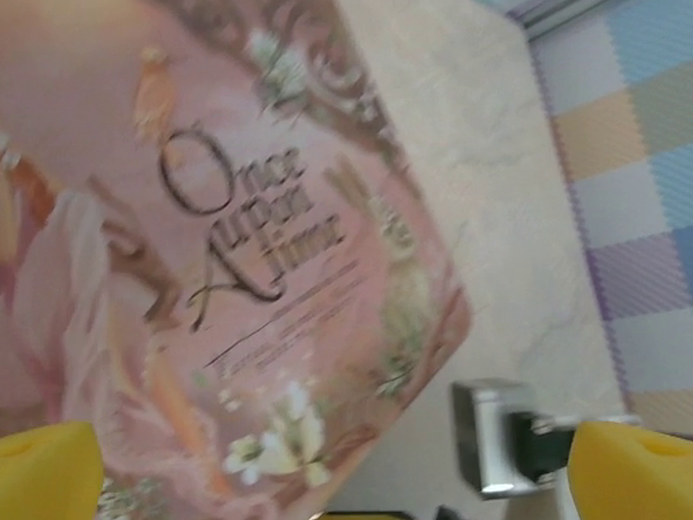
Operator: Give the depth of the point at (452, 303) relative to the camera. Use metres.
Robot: 0.240 metres
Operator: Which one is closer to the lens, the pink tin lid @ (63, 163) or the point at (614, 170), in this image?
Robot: the pink tin lid @ (63, 163)
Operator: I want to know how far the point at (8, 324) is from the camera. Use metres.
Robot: 0.116 metres
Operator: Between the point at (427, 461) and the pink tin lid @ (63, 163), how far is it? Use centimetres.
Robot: 28.1 centimetres
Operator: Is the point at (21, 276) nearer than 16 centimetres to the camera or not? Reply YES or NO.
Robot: YES
